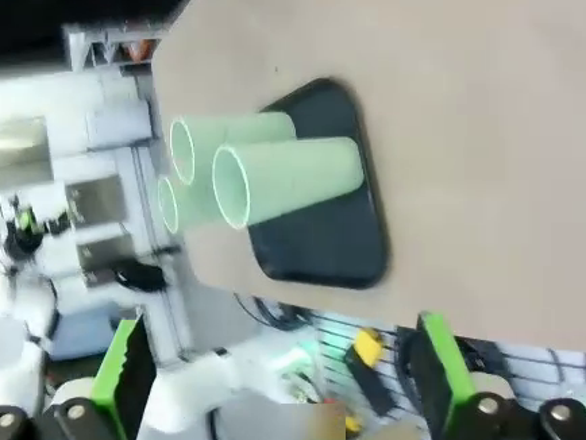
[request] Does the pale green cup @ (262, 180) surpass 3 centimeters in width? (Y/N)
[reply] Y
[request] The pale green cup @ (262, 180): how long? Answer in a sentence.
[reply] Physically, the pale green cup @ (262, 180) is about 16.9 centimeters in length.
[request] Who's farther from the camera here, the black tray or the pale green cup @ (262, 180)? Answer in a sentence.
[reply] Between the pale green cup @ (262, 180) and the black tray, the one that lies farther from the camera is the black tray.
